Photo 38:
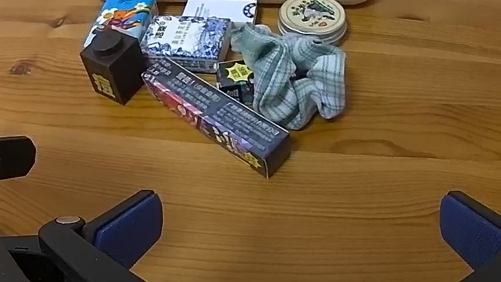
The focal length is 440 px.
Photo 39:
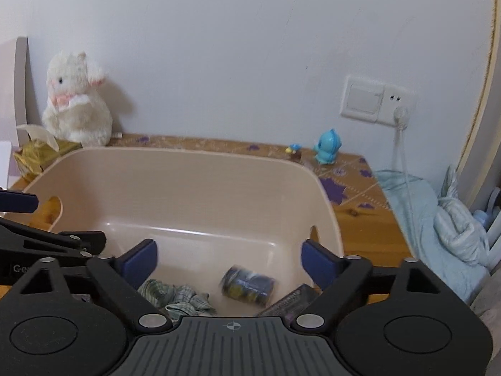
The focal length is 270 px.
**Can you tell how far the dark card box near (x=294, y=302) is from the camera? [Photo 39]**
about 0.165 m

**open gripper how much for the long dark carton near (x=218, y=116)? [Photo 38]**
about 0.028 m

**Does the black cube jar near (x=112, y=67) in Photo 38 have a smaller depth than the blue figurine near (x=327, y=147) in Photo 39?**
yes

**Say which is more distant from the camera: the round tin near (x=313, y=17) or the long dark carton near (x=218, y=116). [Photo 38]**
the round tin

